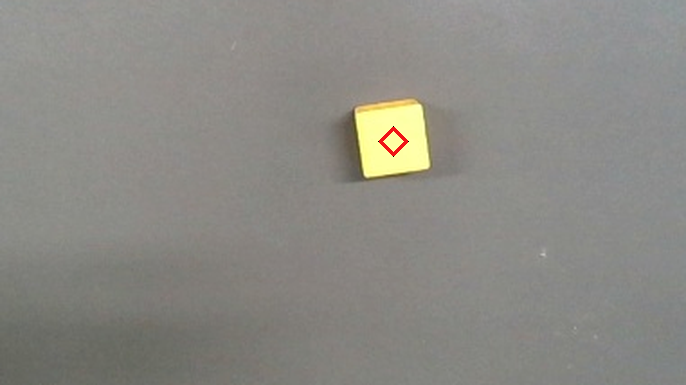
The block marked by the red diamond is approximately 0.06m in width.
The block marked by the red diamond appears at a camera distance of 0.52m.
